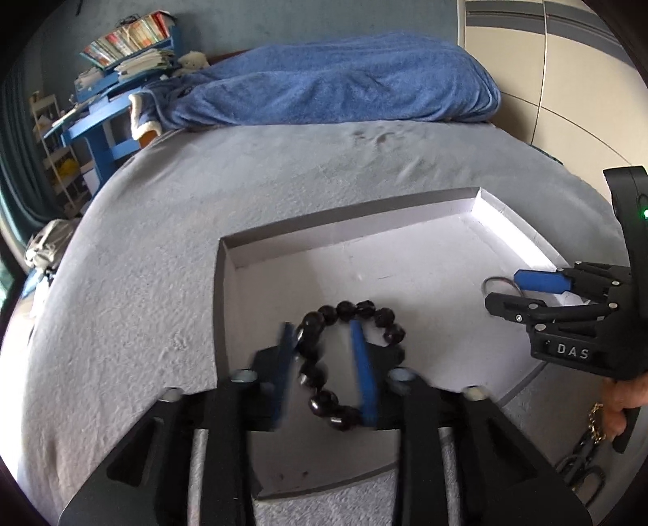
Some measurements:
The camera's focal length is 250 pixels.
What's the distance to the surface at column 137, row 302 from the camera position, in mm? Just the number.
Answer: 191
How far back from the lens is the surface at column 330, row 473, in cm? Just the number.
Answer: 10.2
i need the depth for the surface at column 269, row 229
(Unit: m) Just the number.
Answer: 0.205
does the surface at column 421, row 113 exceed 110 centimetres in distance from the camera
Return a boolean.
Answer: False
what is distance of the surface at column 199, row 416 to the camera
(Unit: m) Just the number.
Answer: 0.062
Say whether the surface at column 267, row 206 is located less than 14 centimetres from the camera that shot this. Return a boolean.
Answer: False
